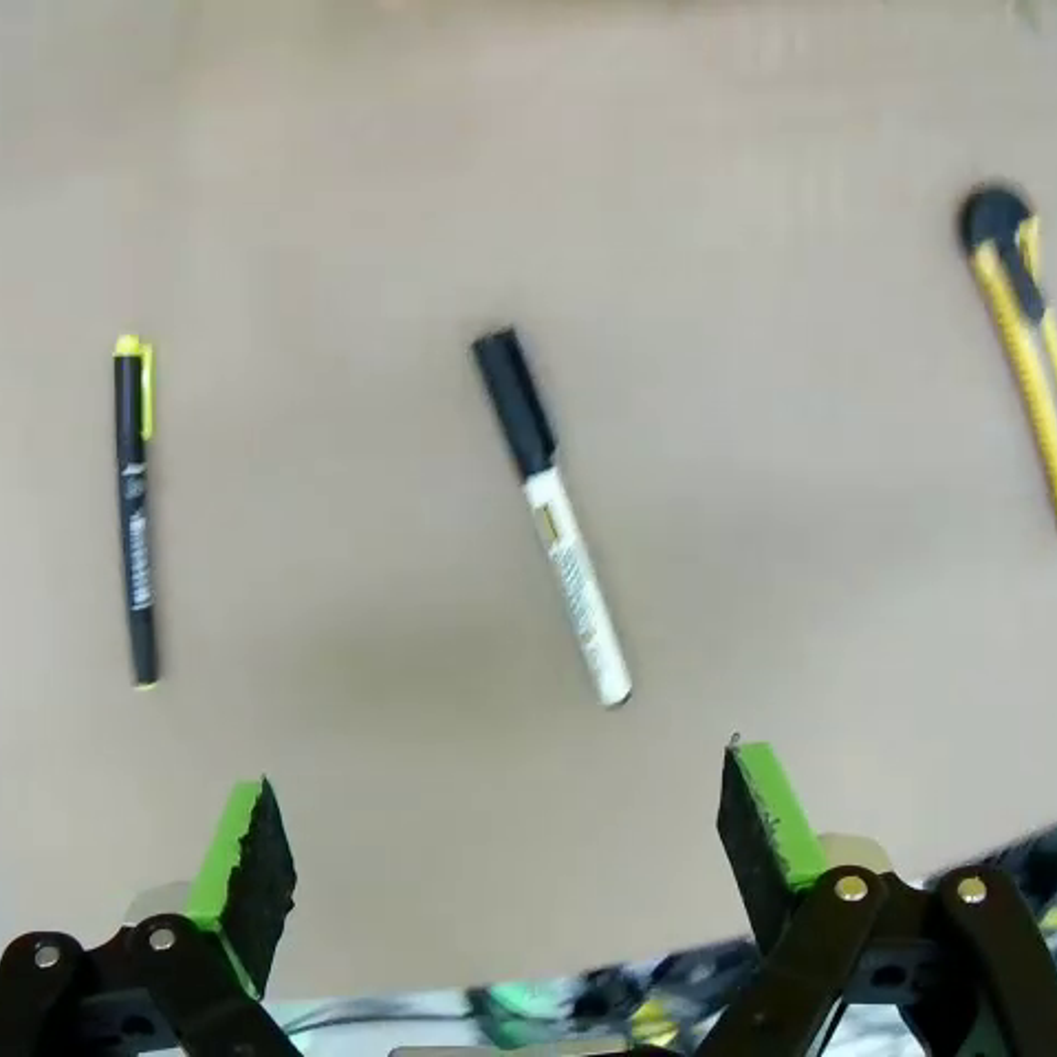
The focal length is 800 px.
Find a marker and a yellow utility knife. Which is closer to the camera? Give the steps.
Marker: at (507, 375), depth ≈ 26.0 cm
Yellow utility knife: at (996, 219), depth ≈ 23.3 cm
Compare the depths: 23.3 < 26.0
Answer: yellow utility knife
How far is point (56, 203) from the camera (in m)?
0.270
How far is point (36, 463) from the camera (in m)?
0.289
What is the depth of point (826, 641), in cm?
27.8
